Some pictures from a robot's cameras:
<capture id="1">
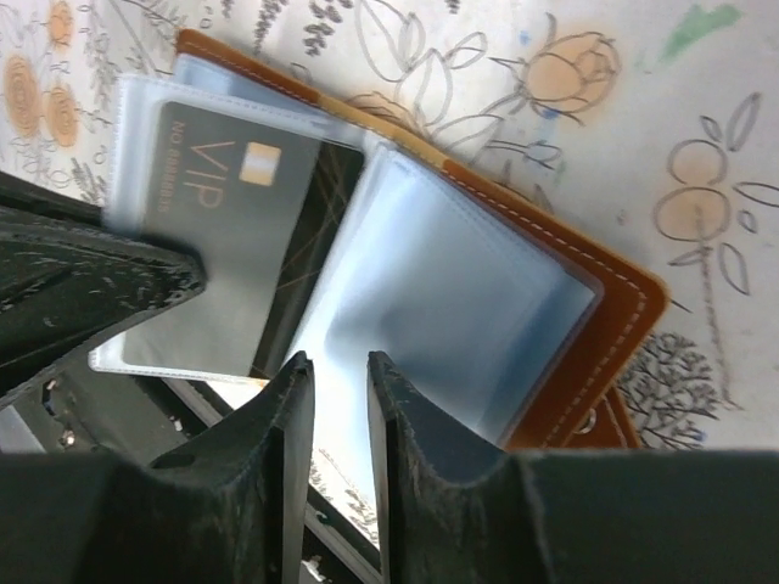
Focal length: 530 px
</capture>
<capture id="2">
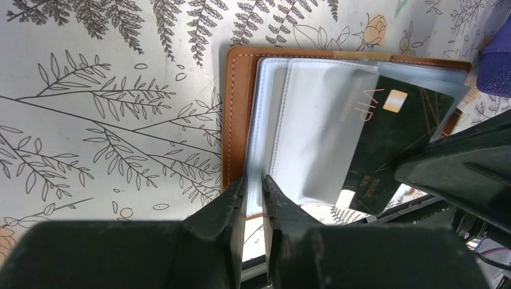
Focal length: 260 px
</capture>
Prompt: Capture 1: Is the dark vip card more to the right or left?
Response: left

